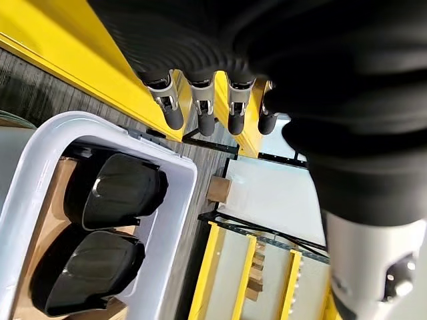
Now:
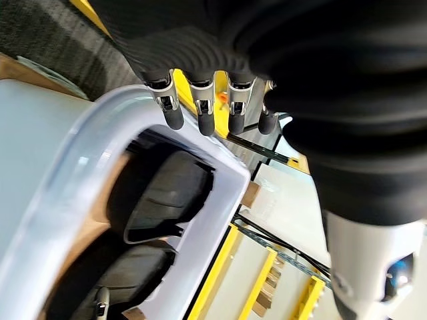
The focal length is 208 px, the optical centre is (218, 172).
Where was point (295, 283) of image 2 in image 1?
[279, 262]
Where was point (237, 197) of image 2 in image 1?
[191, 189]
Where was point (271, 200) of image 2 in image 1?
[244, 191]
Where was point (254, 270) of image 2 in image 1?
[240, 259]
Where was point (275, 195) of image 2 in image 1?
[247, 186]
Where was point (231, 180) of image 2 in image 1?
[181, 175]
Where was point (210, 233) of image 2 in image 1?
[174, 223]
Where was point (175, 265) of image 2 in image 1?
[149, 257]
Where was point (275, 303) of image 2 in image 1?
[266, 284]
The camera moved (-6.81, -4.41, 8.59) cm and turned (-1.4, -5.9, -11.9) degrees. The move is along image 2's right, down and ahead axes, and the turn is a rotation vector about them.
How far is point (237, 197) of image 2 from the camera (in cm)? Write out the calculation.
In image 1: (191, 189)
Lens distortion: small
Without the rotation = (191, 189) rotated by (1.4, 5.9, 11.9) degrees = (210, 180)
Disparity in x = 210 - 237 = -27 px
Pixels from centre = 210 - 218 = -8 px
Depth = (focal length * move right - pixels from centre * move ahead) / disparity = (208 * (-6.81) - (-8) * 8.59) / (-27) = (-1416.48 - (-68.72)) / (-27) = -1347.76 / (-27) = 49.9 cm
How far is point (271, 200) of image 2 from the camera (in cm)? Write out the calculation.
In image 1: (244, 191)
Lens distortion: small
Without the rotation = (244, 191) rotated by (1.4, 5.9, 11.9) degrees = (262, 193)
Disparity in x = 262 - 271 = -9 px, too small to triangulate
Estimated depth: about 187.5 cm
